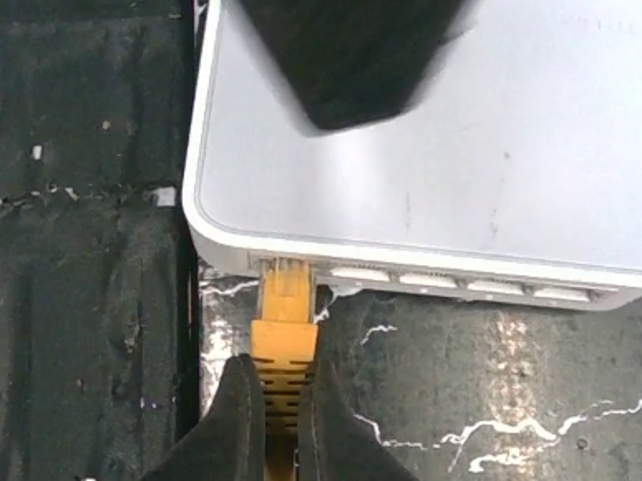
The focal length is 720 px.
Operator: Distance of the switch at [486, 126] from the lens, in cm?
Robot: 14.6 centimeters
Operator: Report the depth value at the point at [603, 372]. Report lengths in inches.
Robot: 6.8 inches
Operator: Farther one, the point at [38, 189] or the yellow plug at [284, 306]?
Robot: the point at [38, 189]
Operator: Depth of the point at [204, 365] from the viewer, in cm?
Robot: 17.7 centimeters
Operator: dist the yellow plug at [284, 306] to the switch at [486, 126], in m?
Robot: 0.054 meters
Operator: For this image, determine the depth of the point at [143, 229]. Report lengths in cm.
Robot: 18.6 centimeters
